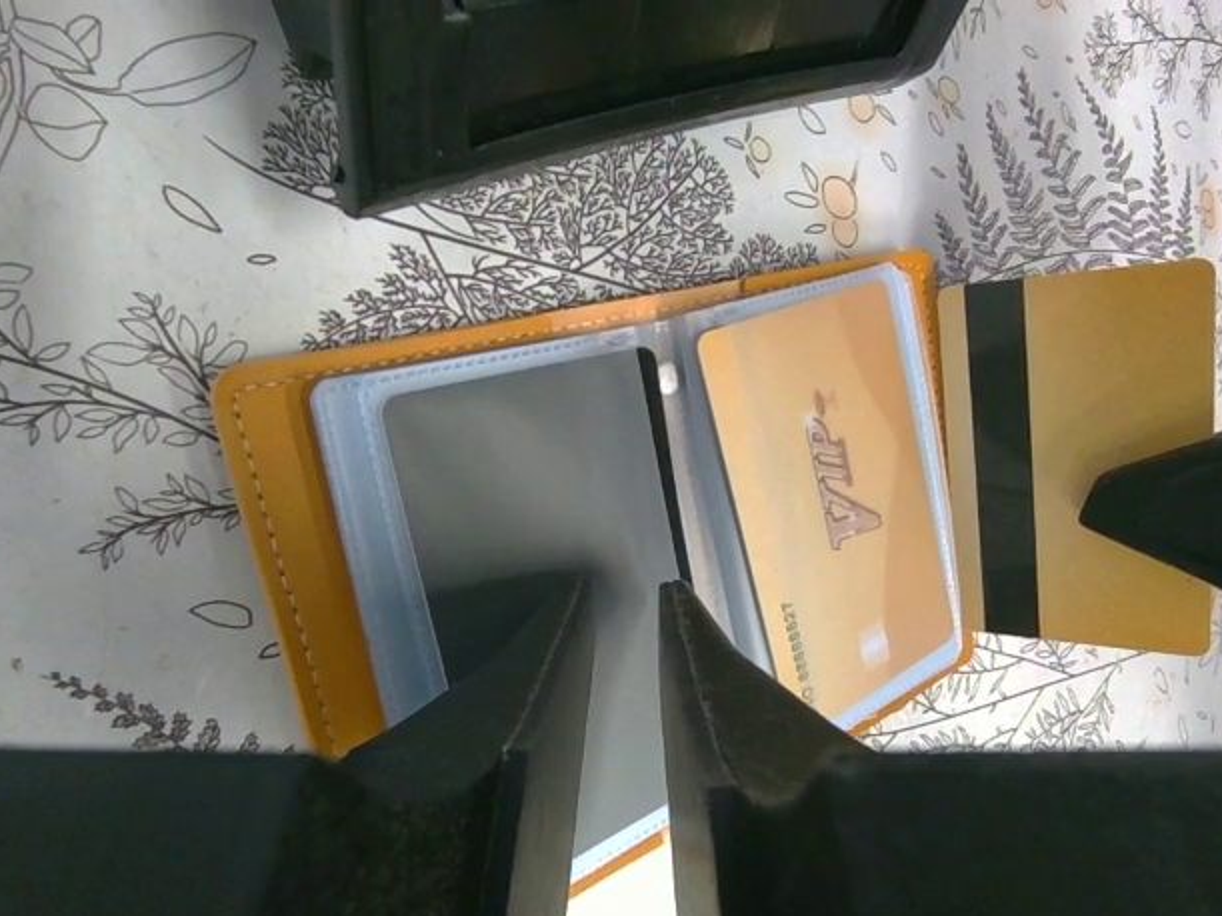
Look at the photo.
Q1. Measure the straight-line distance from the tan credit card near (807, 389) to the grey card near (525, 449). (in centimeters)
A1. 6.2 centimeters

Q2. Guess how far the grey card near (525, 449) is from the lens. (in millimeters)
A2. 146 millimeters

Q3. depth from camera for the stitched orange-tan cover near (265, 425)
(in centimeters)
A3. 12.6 centimeters

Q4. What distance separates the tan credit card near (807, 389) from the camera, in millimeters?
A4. 175 millimeters

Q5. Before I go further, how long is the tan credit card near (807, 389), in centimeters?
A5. 8.5 centimeters

